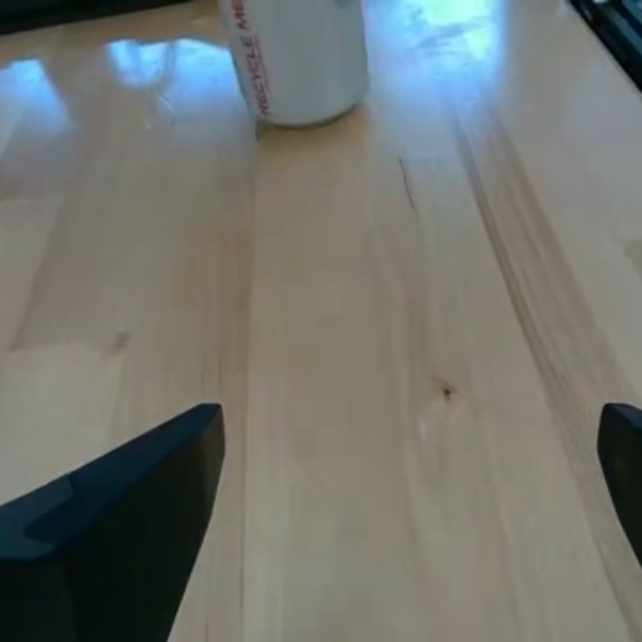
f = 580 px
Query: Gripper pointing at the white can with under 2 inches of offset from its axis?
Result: No.
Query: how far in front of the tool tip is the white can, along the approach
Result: 7.5 inches.
